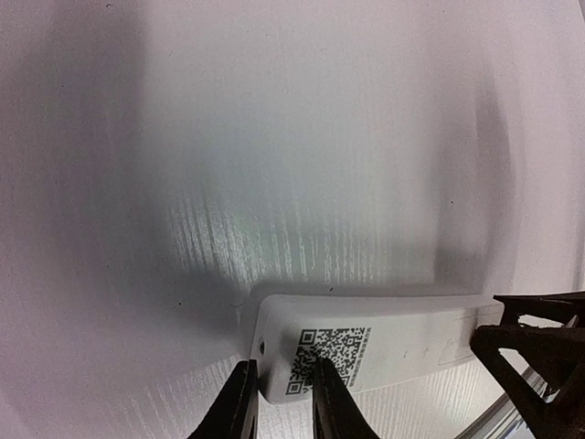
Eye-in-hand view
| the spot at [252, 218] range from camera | 101 mm |
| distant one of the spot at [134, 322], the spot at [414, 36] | The spot at [414, 36] |
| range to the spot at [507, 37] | 161 mm |
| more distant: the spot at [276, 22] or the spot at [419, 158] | The spot at [419, 158] |
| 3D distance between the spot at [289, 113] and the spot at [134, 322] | 86 mm |
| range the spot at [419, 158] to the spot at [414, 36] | 60 mm |
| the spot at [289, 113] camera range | 102 mm |
